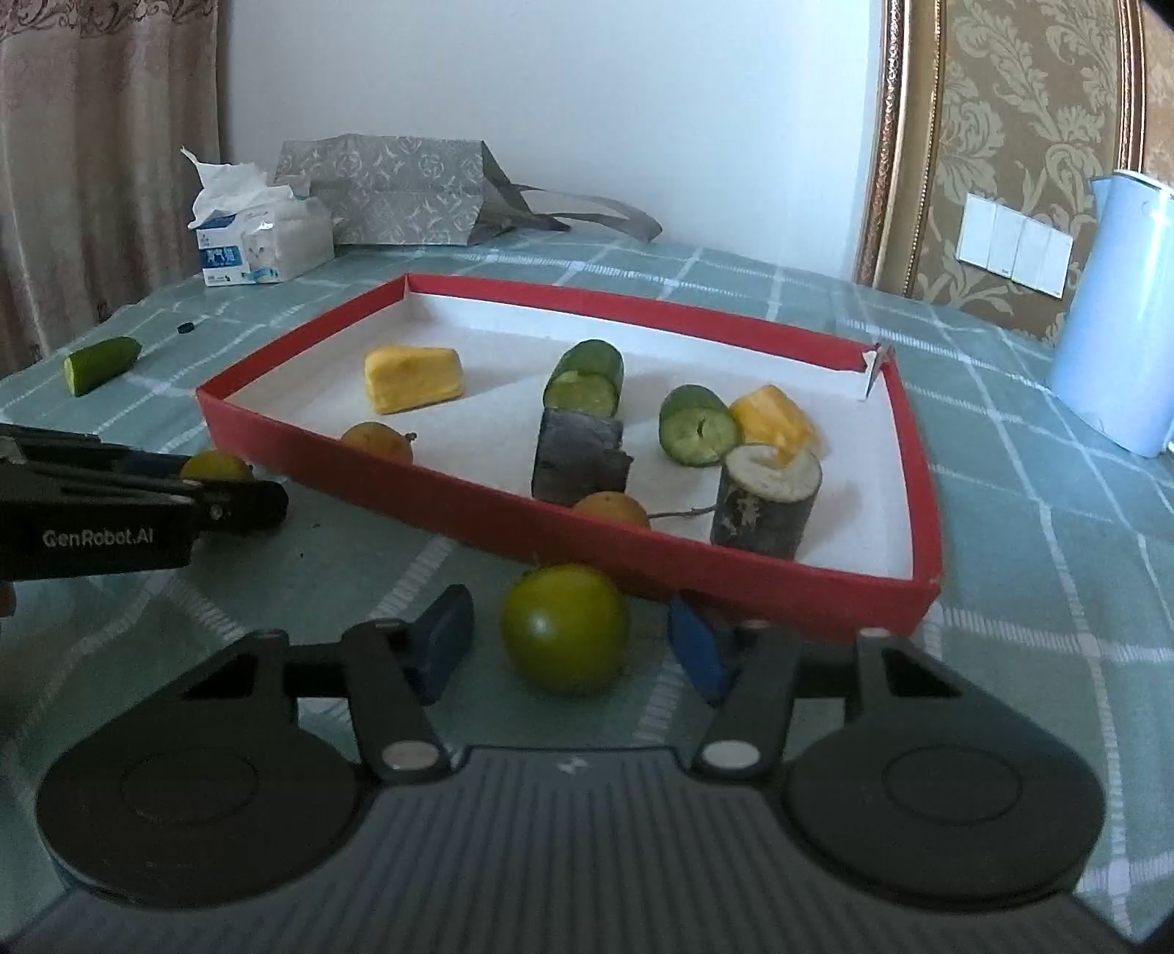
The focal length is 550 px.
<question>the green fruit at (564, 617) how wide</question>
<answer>about 33 millimetres</answer>
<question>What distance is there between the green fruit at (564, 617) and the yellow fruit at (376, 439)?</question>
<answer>about 108 millimetres</answer>
